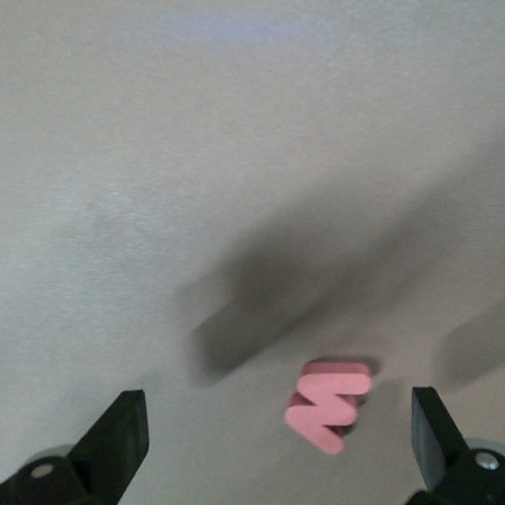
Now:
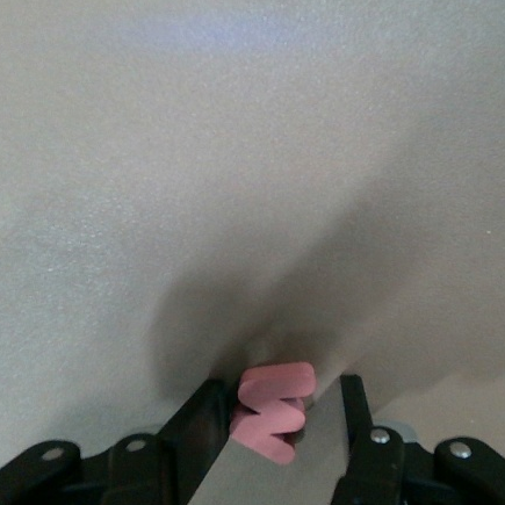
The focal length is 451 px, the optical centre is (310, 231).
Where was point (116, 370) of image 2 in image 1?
[190, 347]
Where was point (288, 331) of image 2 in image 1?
[351, 329]
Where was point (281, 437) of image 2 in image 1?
[332, 428]
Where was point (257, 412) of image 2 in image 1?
[313, 404]
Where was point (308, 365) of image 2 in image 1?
[363, 364]
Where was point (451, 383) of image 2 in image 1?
[501, 397]
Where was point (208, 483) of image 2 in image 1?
[259, 461]
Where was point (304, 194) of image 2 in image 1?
[382, 203]
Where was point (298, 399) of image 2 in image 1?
[352, 396]
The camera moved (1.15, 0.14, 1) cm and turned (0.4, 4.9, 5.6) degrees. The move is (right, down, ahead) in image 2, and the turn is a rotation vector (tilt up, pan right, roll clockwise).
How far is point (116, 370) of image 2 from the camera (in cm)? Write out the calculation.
Match in image 1: (190, 347)
Lens distortion: small
Without the rotation = (190, 347) rotated by (-0.4, -4.9, -5.6) degrees = (160, 367)
Disparity in x = 160 - 116 = 44 px
Pixels from centre = 160 - 310 = -150 px
Depth = (focal length * move right - pixels from centre * move ahead) / disparity = (451 * 1.15 - (-150) * 1) / 44 = (518.65 - (-150)) / 44 = 668.65 / 44 = 15.2 cm
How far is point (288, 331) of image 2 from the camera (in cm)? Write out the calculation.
Match in image 1: (351, 329)
Lens distortion: small
Without the rotation = (351, 329) rotated by (-0.4, -4.9, -5.6) degrees = (322, 329)
Disparity in x = 322 - 288 = 34 px
Pixels from centre = 322 - 310 = 12 px
Depth = (focal length * move right - pixels from centre * move ahead) / disparity = (451 * 1.15 - 12 * 1) / 34 = (518.65 - 12) / 34 = 506.65 / 34 = 14.9 cm
